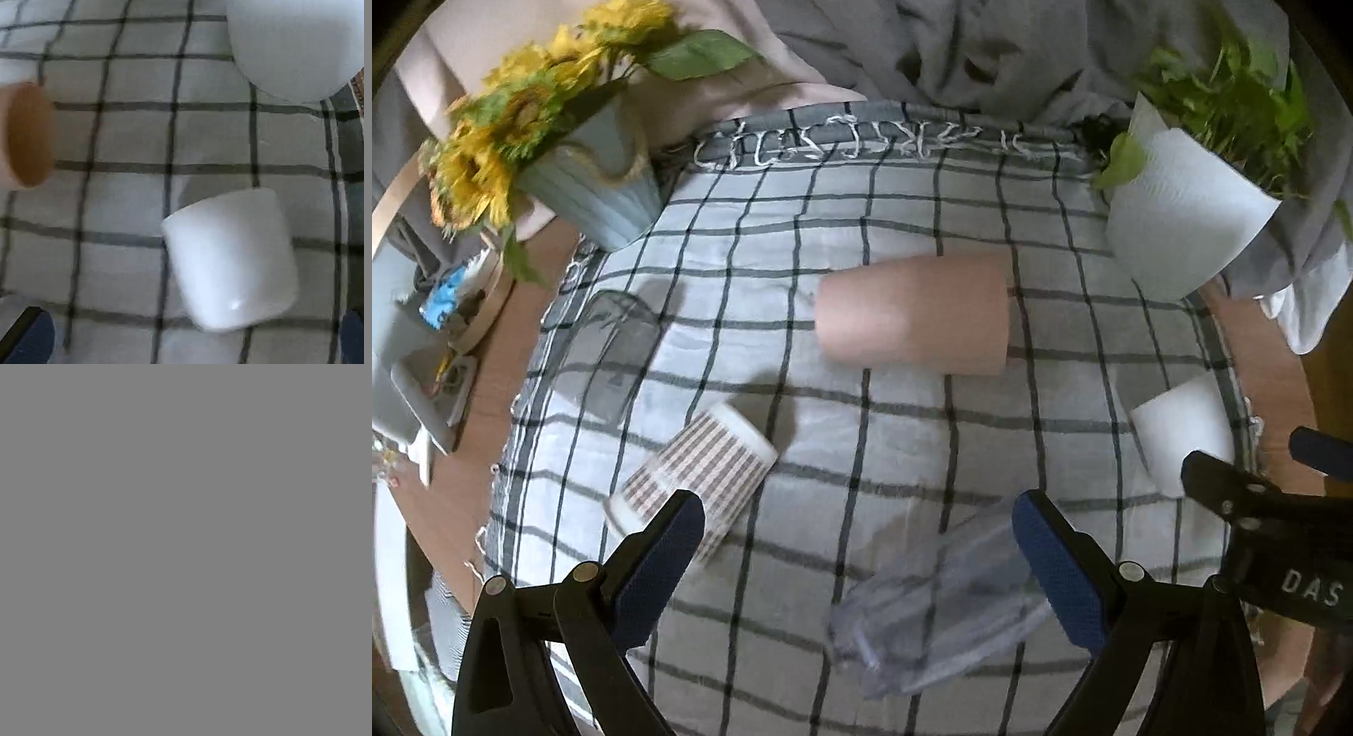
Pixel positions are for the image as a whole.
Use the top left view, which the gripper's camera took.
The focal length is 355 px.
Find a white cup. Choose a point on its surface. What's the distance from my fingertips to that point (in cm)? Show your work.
Where the fingertips would meet: pixel (199, 305), depth ≈ 12.9 cm
White cup: pixel (232, 259), depth ≈ 17.1 cm
Forward = object depth - fingertip depth = 17.1 - 12.9 = 4.2 cm
Right of the fingertips ≈ 1.6 cm
Down from the fingertips ≈ -1.1 cm
Total distance = √(forward² + right² + down²) = √(4.2² + 1.6² + (-1.1)²) = 4.6 cm
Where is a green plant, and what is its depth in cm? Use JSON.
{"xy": [312, 3], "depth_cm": 16.6}
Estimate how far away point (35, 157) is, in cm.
24.0
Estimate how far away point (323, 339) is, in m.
0.214
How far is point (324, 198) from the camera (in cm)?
24.5
